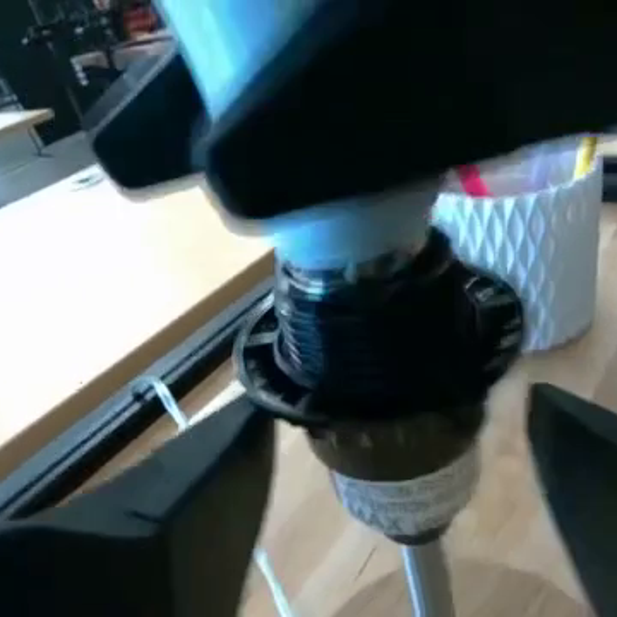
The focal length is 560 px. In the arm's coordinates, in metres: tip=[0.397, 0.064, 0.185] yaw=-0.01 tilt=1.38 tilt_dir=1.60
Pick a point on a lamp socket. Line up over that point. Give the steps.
Lamp socket: at (381, 335)
Going straight down, the gripper lands at: (411, 409)
Offset right in the picture ≈ -0.002 m
Offset up in the picture ≈ -0.007 m (measured parallel to the ground, though from here the point appears above the landing spot)
Picture right, in the arm's axes = (cos(yaw), sin(yaw)) = (cos(-0.01), sin(-0.01)) = (1.000, -0.010)
Picture up, in the arm's axes = (-sin(yaw), cos(yaw)) = (0.010, 1.000)
Move = offset right × picture right + offset up × picture up = -0.002 × (1.000, -0.010) + (-0.007) × (0.010, 1.000) = (-0.002, -0.007) m
New position = tip + move = (0.397, 0.064) + (-0.002, -0.007) = (0.395, 0.057) m
Length of the move = √((-0.002)² + (-0.007)²) = 0.007 m
Already lined up (within 0.02 m)? 0.007 < 0.02, so yes
